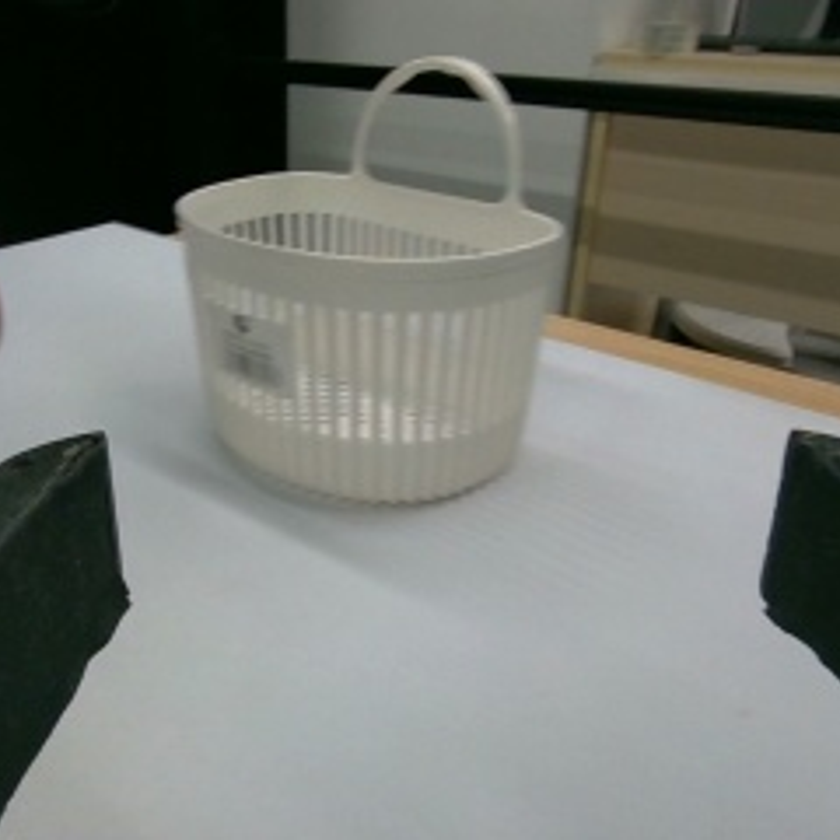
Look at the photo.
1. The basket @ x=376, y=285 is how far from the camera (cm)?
~25.0 centimetres
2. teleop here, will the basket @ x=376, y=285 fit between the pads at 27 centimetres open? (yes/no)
yes
